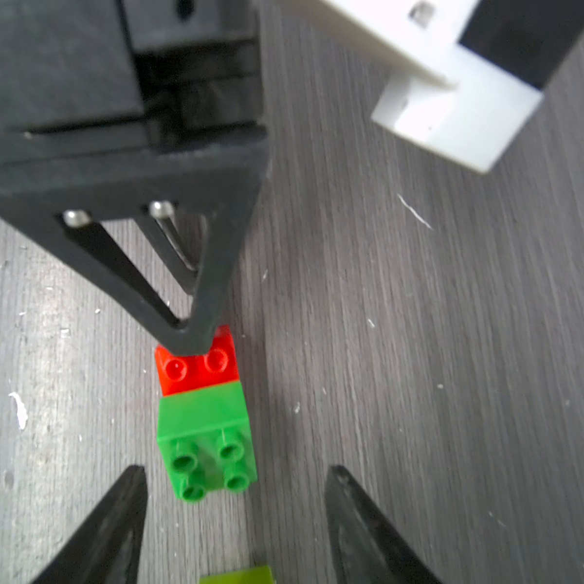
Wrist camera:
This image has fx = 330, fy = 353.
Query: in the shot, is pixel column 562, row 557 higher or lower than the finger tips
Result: Lower
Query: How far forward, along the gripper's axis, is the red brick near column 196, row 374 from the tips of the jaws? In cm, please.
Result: Around 3.8 cm
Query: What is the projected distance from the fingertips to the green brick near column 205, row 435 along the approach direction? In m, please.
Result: Around 0.016 m
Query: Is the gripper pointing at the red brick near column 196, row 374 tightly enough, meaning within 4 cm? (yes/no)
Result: Yes
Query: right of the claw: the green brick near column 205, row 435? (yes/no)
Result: No
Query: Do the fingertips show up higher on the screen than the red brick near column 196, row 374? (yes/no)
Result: No
